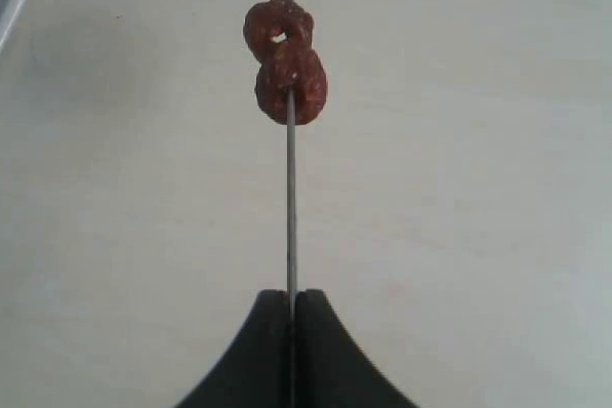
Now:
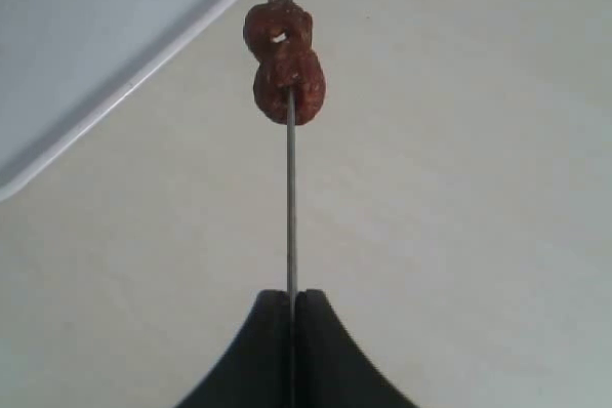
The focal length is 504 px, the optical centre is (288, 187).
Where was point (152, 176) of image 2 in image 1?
[33, 199]
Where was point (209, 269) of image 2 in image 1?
[136, 275]
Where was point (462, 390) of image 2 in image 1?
[454, 295]
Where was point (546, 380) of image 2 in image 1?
[542, 251]
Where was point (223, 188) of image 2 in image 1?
[118, 181]
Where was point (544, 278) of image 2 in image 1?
[507, 141]
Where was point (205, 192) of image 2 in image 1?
[99, 193]
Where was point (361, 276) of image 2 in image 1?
[305, 218]
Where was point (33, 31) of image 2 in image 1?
out of view
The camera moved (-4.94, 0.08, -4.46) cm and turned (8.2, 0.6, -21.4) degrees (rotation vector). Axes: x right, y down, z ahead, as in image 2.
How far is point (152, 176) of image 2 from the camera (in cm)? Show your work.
Match in image 1: (33, 199)
Lens distortion: small
Corrected for the turn = (33, 199) rotated by (-8.2, -0.6, 21.4) degrees = (26, 174)
Disparity in x = 26 - 152 = -126 px
Pixels from centre = 26 - 288 = -262 px
Depth = (focal length × move right - pixels from centre × move ahead) / disparity = (504 × (-4.94) - (-262) × (-4.46)) / (-126) = (-2489.76 - 1168.52) / (-126) = -3658.28 / (-126) = 29.0 cm
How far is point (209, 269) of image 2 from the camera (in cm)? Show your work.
Match in image 1: (136, 275)
Lens distortion: small
Corrected for the turn = (136, 275) rotated by (-8.2, -0.6, 21.4) degrees = (90, 285)
Disparity in x = 90 - 209 = -119 px
Pixels from centre = 90 - 288 = -198 px
Depth = (focal length × move right - pixels from centre × move ahead) / disparity = (504 × (-4.94) - (-198) × (-4.46)) / (-119) = (-2489.76 - 883.08) / (-119) = -3372.84 / (-119) = 28.3 cm
